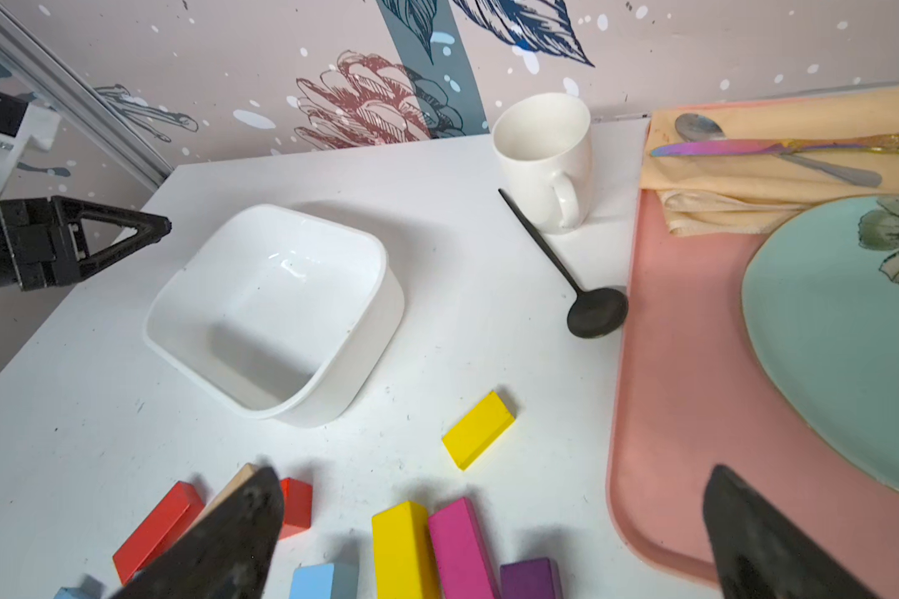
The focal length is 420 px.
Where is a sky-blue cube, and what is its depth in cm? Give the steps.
Pixel: (322, 591)
Endpoints: (290, 593), (357, 593)
Apparent size = 357 - 290 = 67 px
True size ≈ 4.0 cm
Distance = focal length × true size / apparent size = 420 × 4.0 / 67 = 25.1 cm
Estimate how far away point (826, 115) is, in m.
0.374
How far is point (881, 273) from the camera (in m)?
0.288
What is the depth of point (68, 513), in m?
0.378
